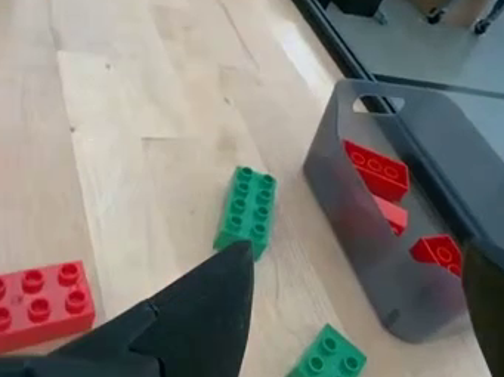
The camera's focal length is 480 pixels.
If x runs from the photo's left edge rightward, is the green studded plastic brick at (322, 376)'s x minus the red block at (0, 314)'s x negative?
no
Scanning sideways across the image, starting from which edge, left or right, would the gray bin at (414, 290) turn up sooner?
right
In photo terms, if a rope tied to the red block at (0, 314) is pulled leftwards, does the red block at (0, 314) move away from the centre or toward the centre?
away from the centre
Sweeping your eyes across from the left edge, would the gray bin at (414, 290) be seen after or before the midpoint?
after
